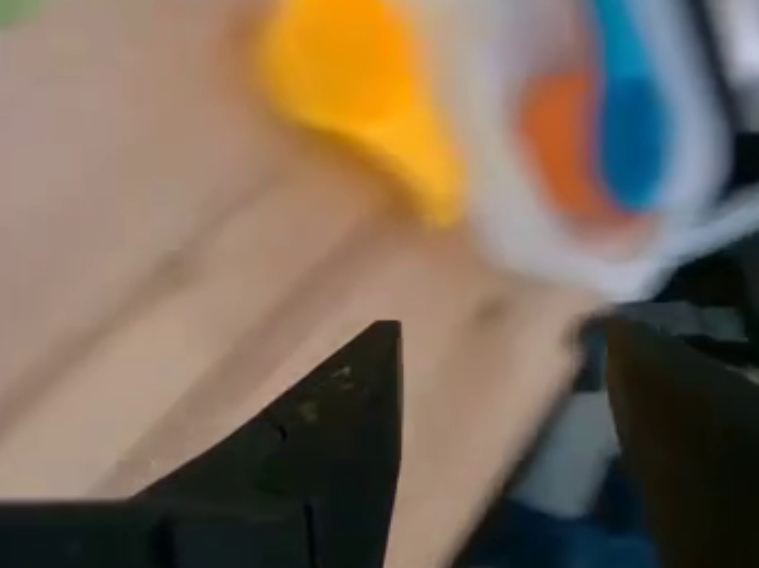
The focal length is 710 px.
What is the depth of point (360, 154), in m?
0.338
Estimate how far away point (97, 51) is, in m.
0.255
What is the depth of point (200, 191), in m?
0.283
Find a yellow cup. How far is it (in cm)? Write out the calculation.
Position in the image: (341, 58)
Edge pixels: (297, 120), (424, 78)
Size in the image = √((424 − 297)² + (120 − 78)²) = 134 px
Actual size ≈ 6.1 cm
Depth = focal length × actual size / size in the image = 710 × 6.1 / 134 = 32.3 cm
